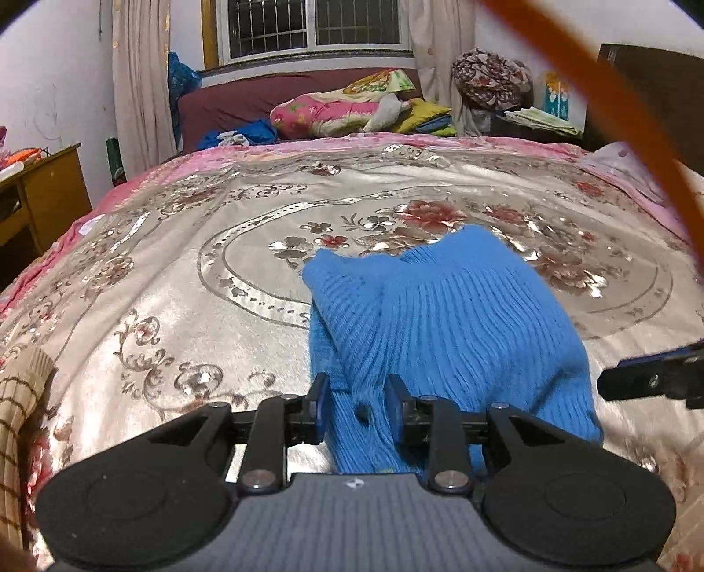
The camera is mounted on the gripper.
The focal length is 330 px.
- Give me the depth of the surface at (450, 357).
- 6 inches
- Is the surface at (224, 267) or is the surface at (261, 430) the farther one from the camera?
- the surface at (224, 267)
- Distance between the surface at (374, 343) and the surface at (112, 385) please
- 8 inches
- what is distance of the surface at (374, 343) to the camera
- 7 inches
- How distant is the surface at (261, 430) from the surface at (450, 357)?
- 4 inches
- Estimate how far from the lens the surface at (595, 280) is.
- 12 inches
